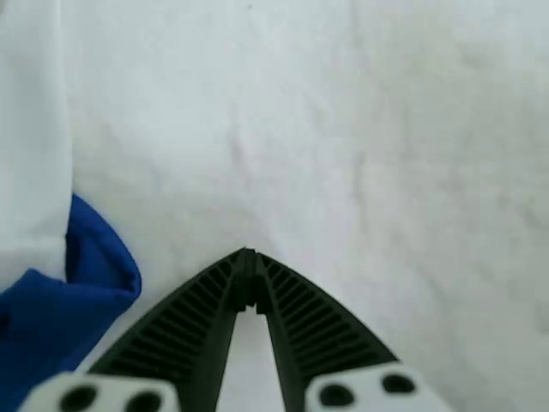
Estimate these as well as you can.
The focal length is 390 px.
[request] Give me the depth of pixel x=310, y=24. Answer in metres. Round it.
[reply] The camera is 0.12 meters from pixel x=310, y=24.
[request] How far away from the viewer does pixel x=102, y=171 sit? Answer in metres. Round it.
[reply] I'd say 0.12 meters.
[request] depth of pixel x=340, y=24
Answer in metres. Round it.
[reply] It's about 0.12 meters away.
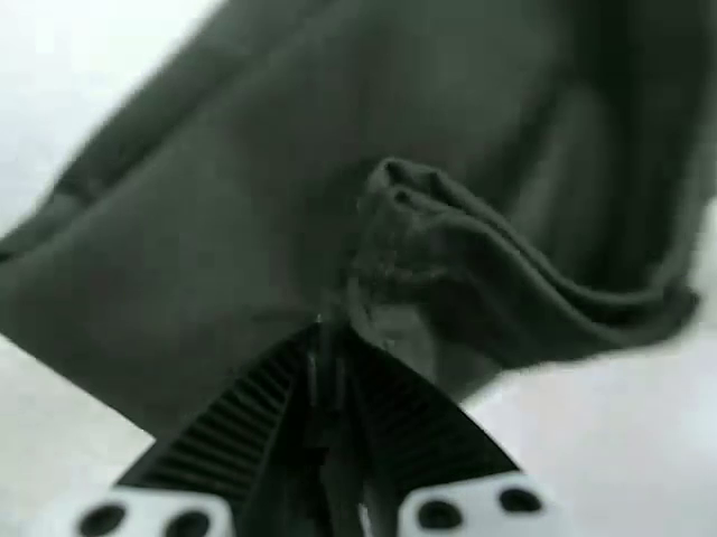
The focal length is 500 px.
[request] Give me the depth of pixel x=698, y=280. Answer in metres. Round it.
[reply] The camera is 0.15 meters from pixel x=698, y=280.
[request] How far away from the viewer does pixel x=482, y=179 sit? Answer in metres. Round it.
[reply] I'd say 0.14 meters.
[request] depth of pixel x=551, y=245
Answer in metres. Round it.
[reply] It's about 0.15 meters away.
